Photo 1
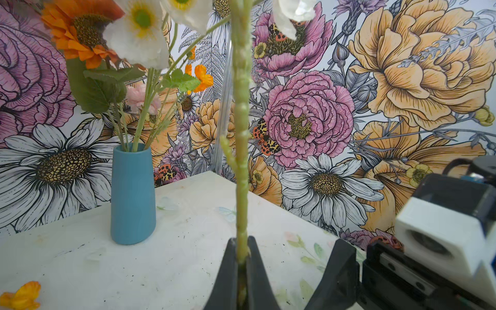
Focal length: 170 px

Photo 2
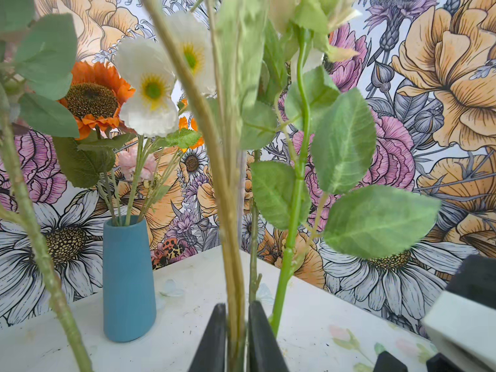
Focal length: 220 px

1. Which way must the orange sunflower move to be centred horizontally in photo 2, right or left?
right
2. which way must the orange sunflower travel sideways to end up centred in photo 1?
right
